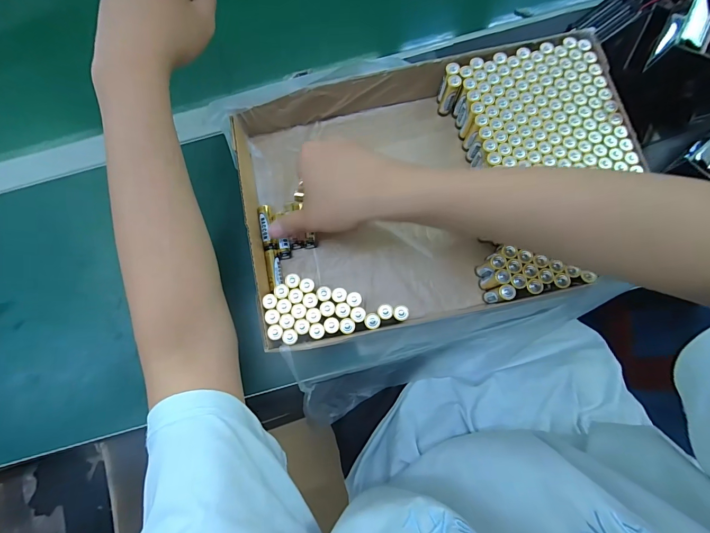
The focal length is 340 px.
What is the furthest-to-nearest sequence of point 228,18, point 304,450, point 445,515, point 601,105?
1. point 228,18
2. point 304,450
3. point 601,105
4. point 445,515

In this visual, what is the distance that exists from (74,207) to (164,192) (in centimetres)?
23.5

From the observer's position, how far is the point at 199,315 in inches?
11.34

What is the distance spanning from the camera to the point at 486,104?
1.149ft

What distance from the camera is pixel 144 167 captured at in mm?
272

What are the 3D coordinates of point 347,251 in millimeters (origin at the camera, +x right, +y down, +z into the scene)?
(-9, -16, 370)

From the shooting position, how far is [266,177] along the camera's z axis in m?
0.38

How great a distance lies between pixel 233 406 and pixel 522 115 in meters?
0.38

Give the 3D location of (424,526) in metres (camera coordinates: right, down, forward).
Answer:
(0.048, 0.182, 0.240)

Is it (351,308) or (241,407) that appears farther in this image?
(351,308)

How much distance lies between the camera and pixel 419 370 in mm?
409

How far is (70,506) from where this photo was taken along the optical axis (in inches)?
22.19

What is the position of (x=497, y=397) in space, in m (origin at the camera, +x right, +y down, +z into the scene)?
(0.157, 0.146, 0.382)

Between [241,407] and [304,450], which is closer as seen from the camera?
[241,407]

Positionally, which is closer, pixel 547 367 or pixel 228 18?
pixel 547 367

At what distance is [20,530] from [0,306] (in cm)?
44.1

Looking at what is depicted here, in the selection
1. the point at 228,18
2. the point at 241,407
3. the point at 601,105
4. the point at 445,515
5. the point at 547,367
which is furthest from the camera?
the point at 228,18

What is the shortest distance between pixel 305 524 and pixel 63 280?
0.38 m

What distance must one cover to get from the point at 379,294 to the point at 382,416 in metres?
0.18

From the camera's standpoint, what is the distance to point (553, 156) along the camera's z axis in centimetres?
33.7

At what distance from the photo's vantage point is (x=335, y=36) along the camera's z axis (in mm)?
995

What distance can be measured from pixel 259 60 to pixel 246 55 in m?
0.04

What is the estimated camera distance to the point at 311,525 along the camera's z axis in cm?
27.4
